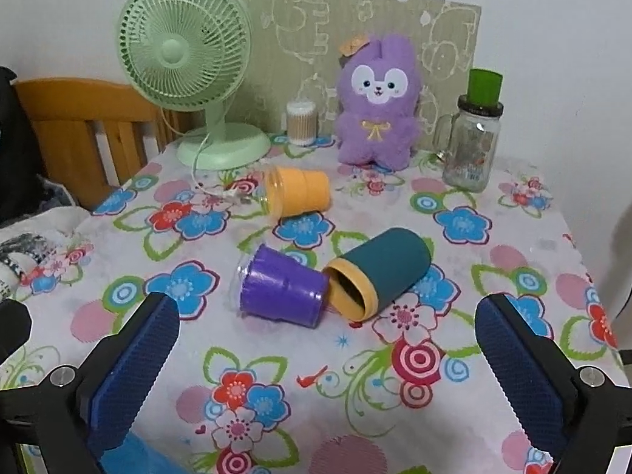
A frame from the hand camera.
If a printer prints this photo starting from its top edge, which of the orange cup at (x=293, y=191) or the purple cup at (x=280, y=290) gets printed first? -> the orange cup
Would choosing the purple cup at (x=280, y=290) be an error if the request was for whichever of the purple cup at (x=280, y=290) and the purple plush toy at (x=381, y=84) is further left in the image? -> no
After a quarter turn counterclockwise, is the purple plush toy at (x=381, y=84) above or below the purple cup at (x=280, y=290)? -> above
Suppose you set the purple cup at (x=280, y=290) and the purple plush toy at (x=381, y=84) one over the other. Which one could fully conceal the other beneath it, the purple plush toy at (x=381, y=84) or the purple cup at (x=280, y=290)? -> the purple plush toy
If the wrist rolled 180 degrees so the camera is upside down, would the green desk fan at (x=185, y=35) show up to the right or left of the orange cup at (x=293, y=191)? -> right
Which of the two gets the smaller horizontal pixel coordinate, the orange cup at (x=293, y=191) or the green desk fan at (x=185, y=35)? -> the green desk fan
